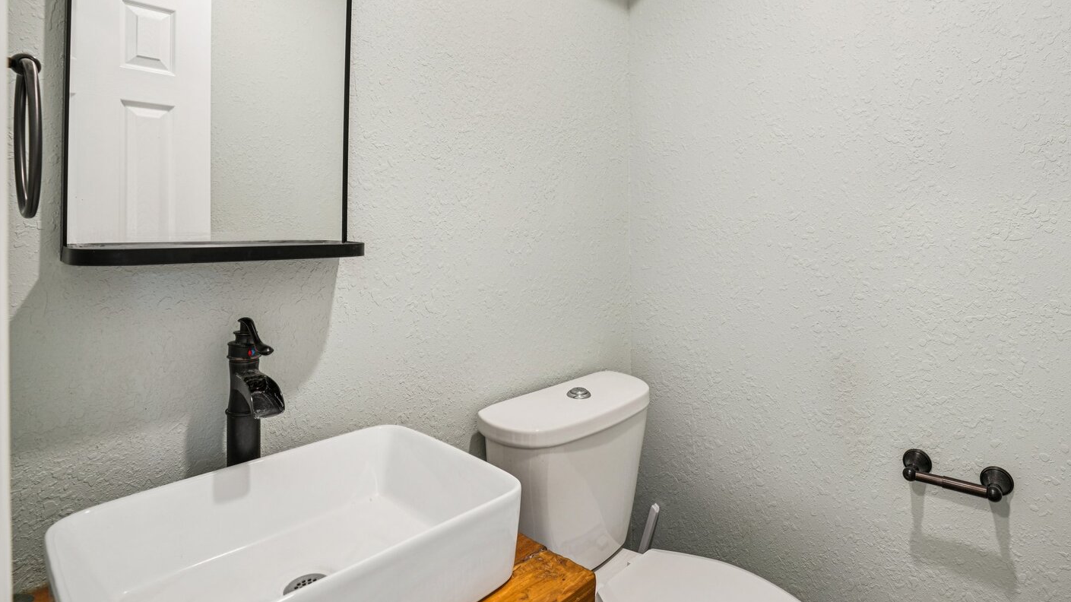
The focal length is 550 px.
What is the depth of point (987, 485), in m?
1.16
